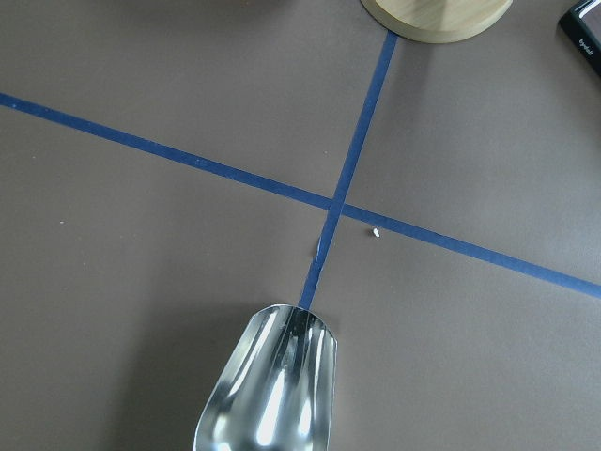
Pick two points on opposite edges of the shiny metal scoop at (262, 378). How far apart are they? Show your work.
Real span ≈ 8.8 cm
Edge pixels: (220, 376), (334, 384)
Apparent span = √((334 - 220)² + (384 - 376)²) = 114 px
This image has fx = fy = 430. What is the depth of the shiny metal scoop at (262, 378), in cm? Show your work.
Distance = focal length · real span / apparent span = 430 · 8.8 / 114 = 33.2 cm
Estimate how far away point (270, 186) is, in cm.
36.3
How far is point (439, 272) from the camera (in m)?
0.359
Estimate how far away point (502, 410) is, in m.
0.352
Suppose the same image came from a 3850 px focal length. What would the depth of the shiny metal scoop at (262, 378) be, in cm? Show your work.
Distance = focal length · real span / apparent span = 3850 · 8.8 / 114 = 297.2 cm
